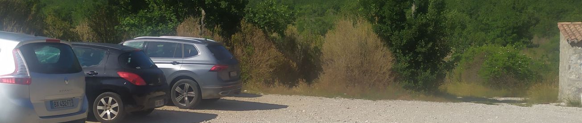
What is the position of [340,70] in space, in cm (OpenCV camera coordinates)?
(154, 29, 2029)

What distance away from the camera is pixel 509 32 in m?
51.9

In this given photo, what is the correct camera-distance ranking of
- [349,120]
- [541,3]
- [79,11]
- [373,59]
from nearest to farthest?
[349,120]
[373,59]
[79,11]
[541,3]

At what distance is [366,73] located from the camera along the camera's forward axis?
66.2 ft

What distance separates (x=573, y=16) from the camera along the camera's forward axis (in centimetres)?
4851

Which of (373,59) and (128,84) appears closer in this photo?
(128,84)

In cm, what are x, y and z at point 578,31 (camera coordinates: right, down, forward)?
(867, -92, 2001)

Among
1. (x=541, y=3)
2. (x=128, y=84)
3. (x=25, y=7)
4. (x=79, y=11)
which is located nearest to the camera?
(x=128, y=84)

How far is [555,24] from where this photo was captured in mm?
51165

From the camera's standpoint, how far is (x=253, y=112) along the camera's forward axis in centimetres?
1323

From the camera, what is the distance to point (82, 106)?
26.1 feet

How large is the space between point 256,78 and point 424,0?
605 cm

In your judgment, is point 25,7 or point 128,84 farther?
point 25,7

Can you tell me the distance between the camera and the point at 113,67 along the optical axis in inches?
410

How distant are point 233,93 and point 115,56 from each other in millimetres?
3756

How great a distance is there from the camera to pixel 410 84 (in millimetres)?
20863

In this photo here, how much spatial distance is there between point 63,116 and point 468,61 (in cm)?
3421

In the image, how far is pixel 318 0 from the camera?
2227 inches

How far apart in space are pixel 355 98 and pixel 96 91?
10.1m

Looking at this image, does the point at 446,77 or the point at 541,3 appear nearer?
the point at 446,77

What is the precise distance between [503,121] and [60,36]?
47.8 ft

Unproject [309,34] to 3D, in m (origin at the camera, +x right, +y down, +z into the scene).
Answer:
(0.69, -1.01, 24.01)

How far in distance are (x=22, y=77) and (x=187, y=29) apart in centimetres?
1316
